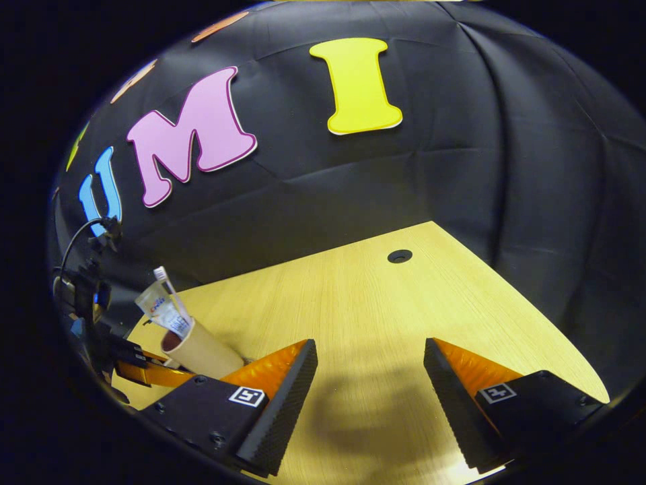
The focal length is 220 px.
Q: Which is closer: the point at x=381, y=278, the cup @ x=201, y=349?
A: The cup @ x=201, y=349 is the nearer one.
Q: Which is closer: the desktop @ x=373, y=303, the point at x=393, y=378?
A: The point at x=393, y=378 is the nearer one.
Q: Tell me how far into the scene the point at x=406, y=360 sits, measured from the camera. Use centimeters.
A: Around 21.6 centimeters.
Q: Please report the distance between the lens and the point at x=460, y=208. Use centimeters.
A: Close to 49.5 centimeters.
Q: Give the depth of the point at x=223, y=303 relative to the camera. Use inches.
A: The camera is 20.3 inches from the point at x=223, y=303.
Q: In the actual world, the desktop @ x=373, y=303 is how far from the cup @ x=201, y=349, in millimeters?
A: About 279 millimeters.
